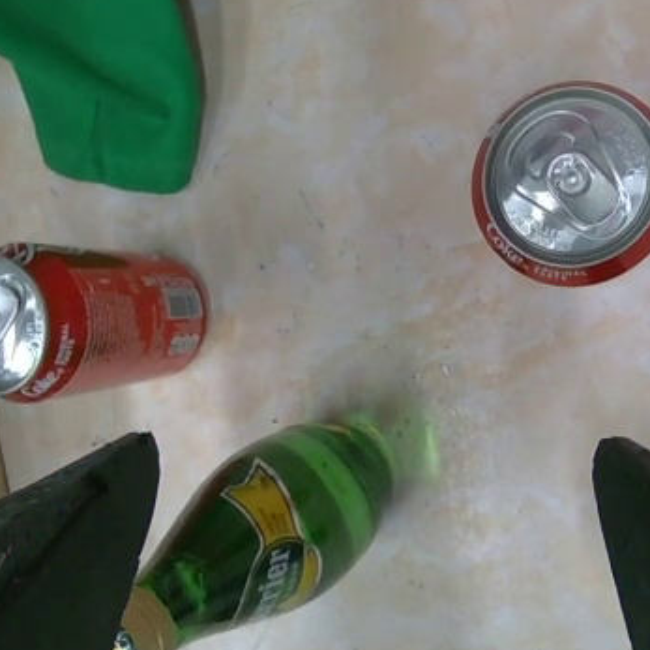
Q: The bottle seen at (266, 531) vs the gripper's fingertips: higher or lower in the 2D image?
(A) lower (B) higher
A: (A) lower
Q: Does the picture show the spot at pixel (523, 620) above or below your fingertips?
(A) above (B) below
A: (B) below
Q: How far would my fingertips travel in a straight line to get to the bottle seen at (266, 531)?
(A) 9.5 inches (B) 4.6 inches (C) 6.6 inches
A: (B) 4.6 inches
